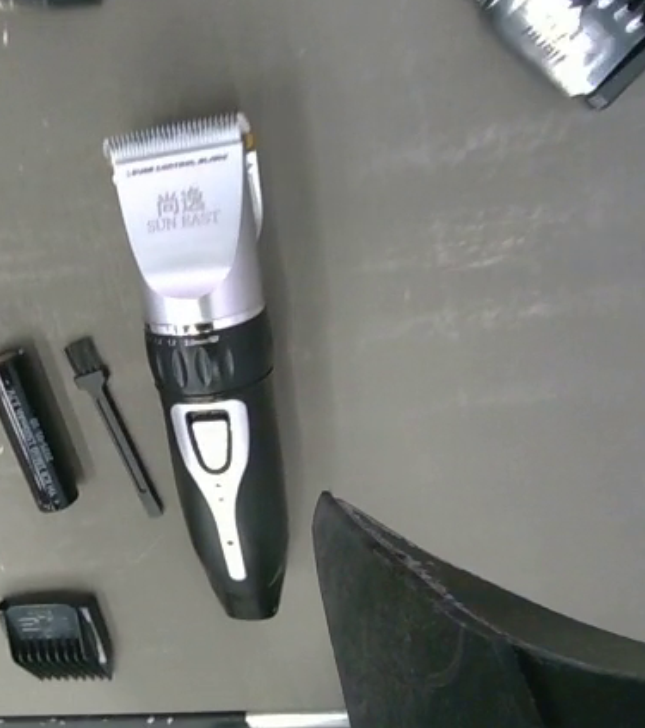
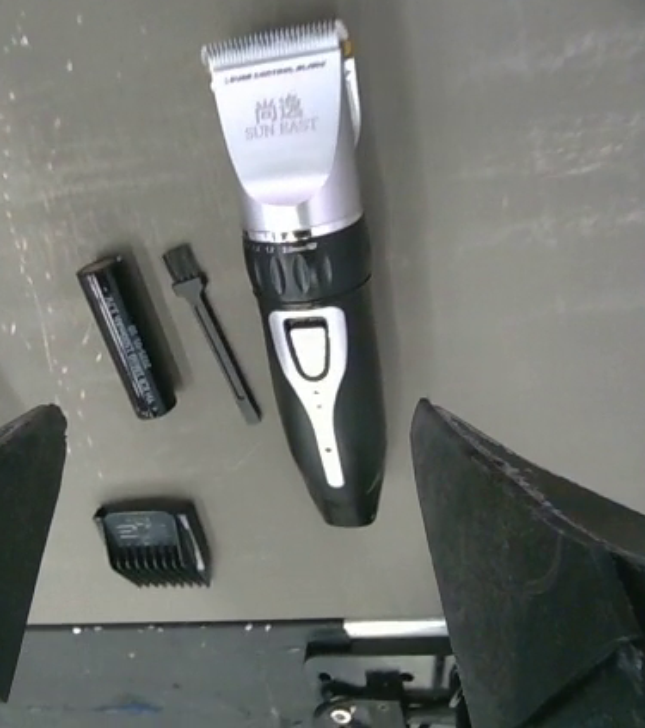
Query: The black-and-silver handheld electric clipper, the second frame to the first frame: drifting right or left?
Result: Left.
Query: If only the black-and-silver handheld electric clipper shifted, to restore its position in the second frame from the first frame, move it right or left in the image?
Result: Right.
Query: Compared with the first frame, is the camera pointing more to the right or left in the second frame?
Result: Left.
